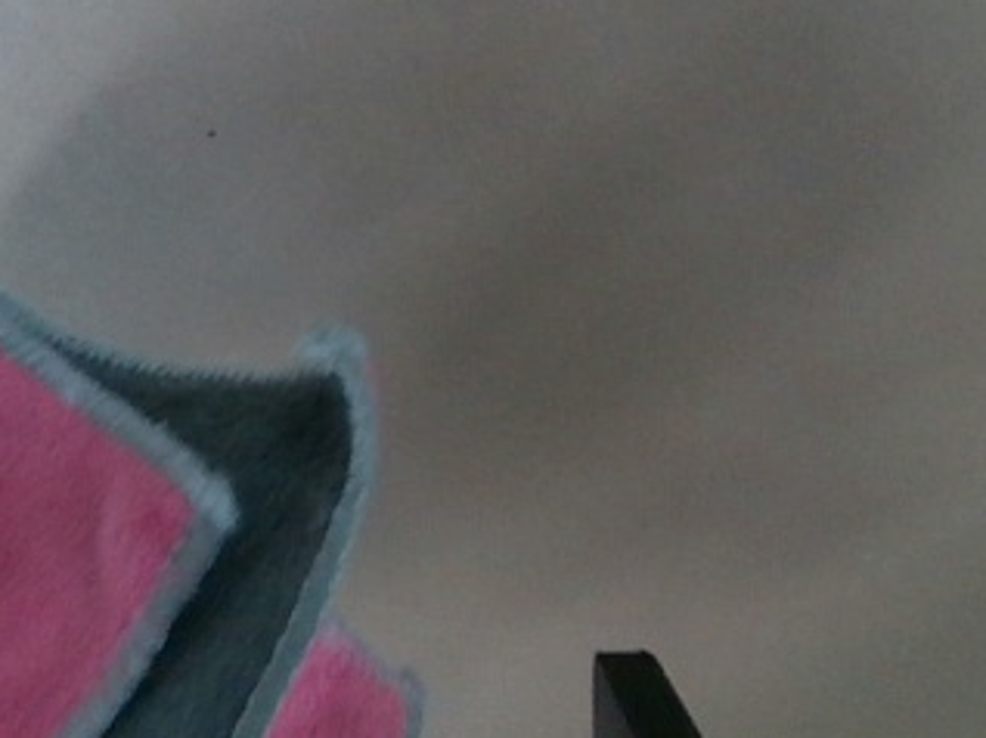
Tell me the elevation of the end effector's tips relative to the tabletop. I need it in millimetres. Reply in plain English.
I'd estimate 250 millimetres.

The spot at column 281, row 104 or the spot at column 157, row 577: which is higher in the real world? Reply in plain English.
The spot at column 157, row 577 is higher.

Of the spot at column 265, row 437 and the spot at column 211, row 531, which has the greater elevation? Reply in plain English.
The spot at column 211, row 531 is higher.

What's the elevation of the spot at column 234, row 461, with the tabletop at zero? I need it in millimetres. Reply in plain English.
It's 175 millimetres up.

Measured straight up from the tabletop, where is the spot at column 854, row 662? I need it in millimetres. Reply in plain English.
It's 0 millimetres up.

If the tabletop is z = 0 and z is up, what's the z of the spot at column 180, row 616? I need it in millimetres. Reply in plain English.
It's 208 millimetres up.

